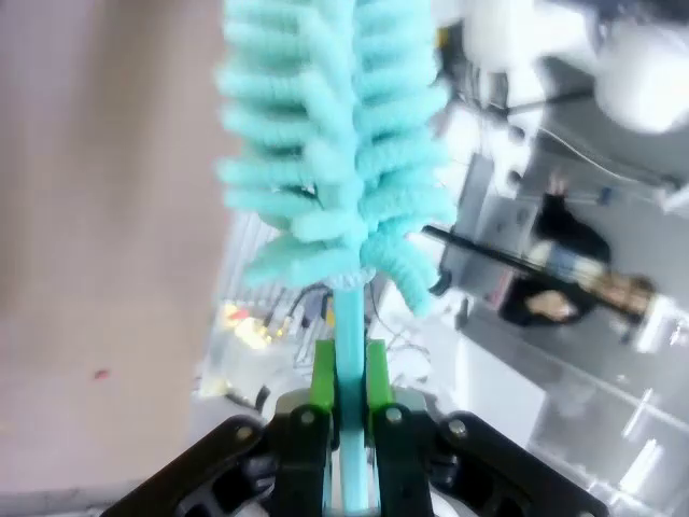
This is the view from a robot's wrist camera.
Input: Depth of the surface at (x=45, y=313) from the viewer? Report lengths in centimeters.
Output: The surface at (x=45, y=313) sits about 41 centimeters away.
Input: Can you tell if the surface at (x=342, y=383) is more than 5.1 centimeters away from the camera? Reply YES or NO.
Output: YES.
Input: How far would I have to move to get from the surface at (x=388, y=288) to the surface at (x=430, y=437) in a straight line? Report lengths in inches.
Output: Just about 36 inches.
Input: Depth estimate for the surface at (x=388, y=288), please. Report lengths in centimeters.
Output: It's about 101 centimeters away.
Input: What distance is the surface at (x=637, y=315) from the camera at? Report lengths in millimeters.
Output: I'd estimate 421 millimeters.
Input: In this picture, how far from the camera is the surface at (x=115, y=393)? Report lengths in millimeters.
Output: I'd say 531 millimeters.
